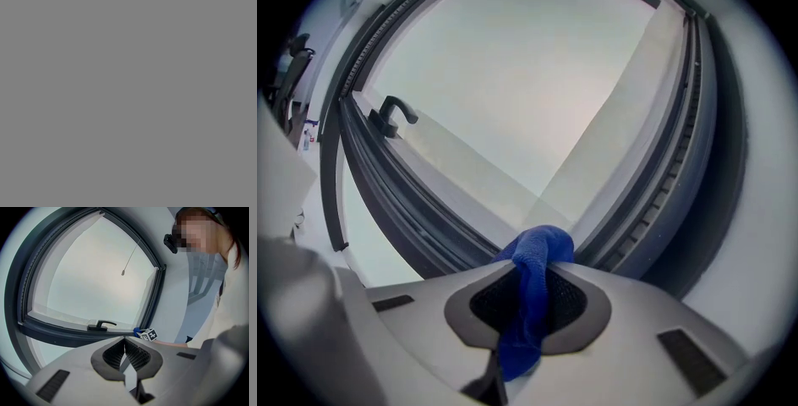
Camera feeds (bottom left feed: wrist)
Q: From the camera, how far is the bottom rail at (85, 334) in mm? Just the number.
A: 245
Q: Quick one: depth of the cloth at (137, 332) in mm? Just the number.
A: 477
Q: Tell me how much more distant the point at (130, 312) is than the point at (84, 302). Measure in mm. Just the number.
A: 220
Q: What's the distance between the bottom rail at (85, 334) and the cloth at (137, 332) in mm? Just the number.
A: 392
